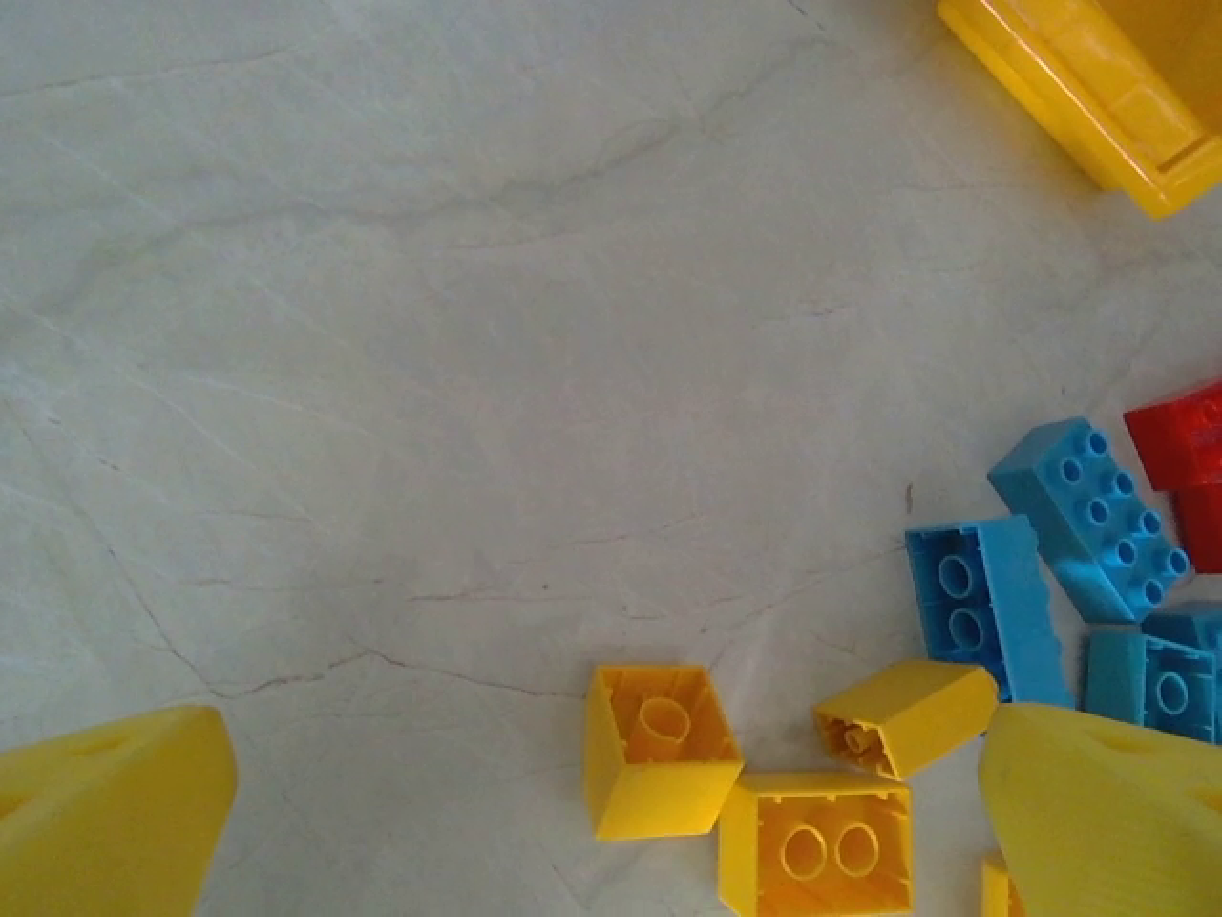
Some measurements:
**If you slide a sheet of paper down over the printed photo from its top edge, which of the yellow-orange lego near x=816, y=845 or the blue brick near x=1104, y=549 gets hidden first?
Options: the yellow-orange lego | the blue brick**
the blue brick

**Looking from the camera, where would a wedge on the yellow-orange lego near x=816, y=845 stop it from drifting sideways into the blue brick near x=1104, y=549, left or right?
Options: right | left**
right

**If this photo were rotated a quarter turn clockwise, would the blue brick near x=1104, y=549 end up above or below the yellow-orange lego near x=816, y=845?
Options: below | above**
below

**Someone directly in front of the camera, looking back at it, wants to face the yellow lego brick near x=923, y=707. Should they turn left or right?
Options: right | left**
left

